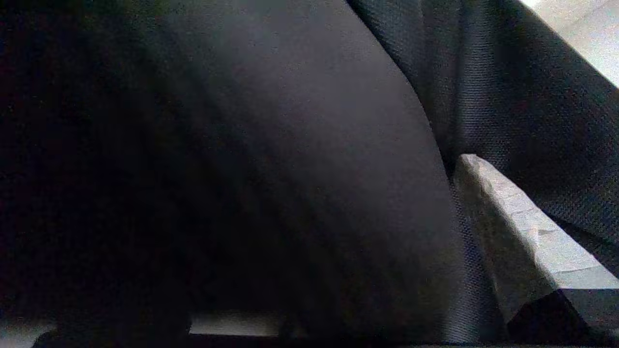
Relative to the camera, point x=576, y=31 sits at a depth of 17.5 in.
